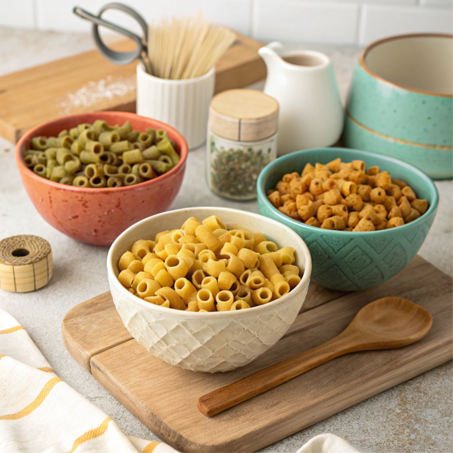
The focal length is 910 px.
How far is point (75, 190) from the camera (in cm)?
79.3
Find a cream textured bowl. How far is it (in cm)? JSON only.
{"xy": [213, 327], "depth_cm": 64.8}
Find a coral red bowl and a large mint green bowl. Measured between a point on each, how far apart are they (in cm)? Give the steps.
Coral red bowl: pixel (105, 201), depth: about 80.2 cm
Large mint green bowl: pixel (353, 247), depth: about 75.0 cm
Gap in the image plane: about 21.6 cm
Depth gap = 80.2 - 75.0 = 5.2 cm
Total distance = sqrt(gap in the image plane^2 + depth gap^2) = sqrt(21.6^2 + 5.2^2) = 22.2 cm
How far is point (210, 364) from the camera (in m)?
0.678
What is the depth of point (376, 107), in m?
0.977
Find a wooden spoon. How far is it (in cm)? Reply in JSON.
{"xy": [354, 338], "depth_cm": 73.8}
